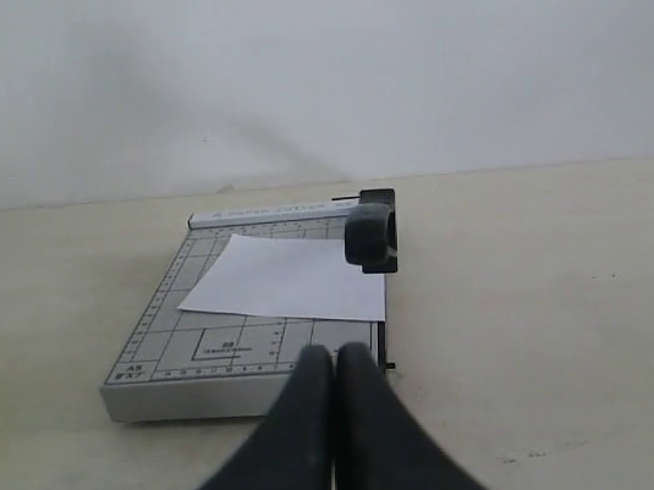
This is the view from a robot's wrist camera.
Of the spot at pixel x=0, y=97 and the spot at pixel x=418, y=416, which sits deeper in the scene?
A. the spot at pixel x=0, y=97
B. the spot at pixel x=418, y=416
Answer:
A. the spot at pixel x=0, y=97
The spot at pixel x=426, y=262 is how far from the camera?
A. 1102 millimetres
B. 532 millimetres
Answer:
B. 532 millimetres
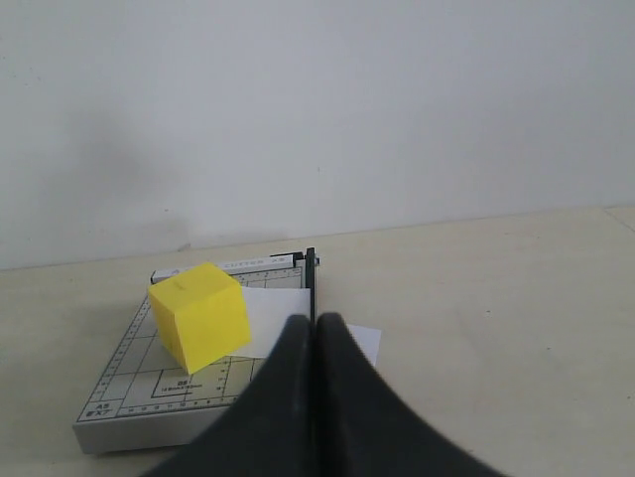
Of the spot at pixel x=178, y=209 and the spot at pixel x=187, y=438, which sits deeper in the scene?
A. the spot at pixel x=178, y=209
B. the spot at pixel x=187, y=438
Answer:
A. the spot at pixel x=178, y=209
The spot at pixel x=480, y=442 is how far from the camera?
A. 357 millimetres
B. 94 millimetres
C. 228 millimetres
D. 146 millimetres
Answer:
A. 357 millimetres
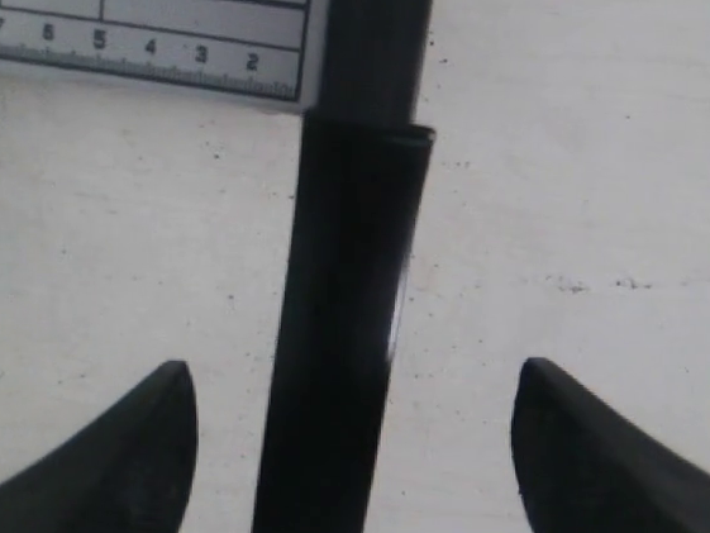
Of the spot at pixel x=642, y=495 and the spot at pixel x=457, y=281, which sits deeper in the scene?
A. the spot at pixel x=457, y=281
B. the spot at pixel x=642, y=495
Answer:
A. the spot at pixel x=457, y=281
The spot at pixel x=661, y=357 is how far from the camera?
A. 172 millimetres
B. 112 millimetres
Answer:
A. 172 millimetres
